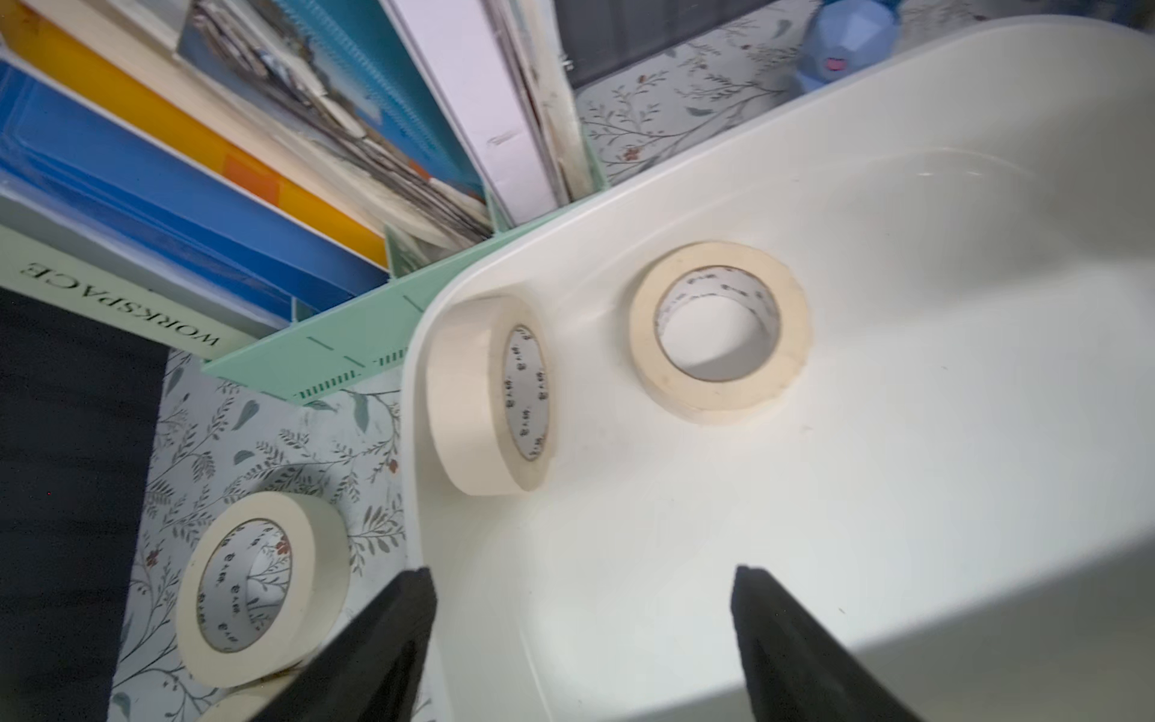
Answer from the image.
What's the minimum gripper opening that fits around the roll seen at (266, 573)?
12.1 centimeters

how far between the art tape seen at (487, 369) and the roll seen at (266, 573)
28.3 centimeters

